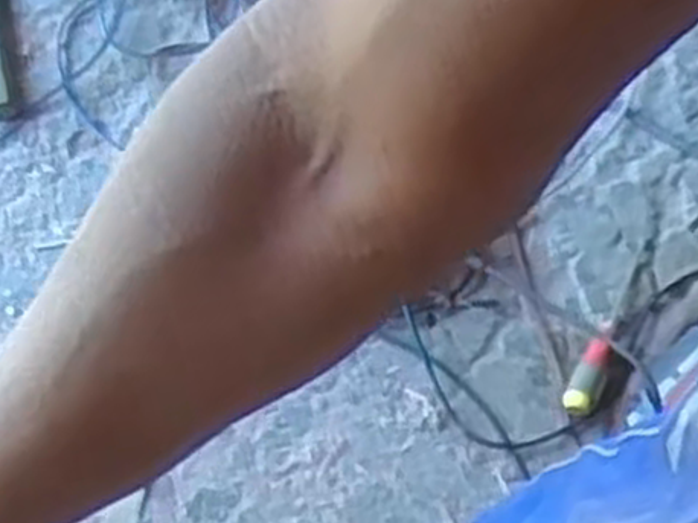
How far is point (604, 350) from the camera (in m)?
1.31
